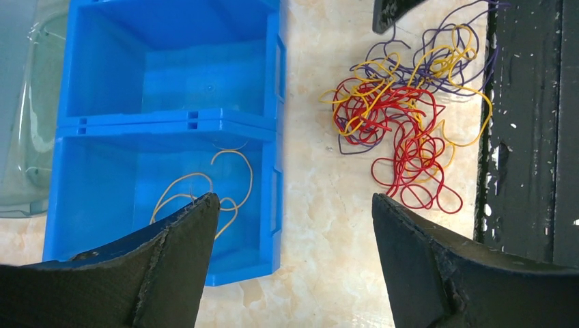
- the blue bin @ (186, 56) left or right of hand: left
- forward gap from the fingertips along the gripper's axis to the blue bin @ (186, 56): 31.0 cm
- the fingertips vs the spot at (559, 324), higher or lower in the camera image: higher
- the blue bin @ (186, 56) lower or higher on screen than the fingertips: higher
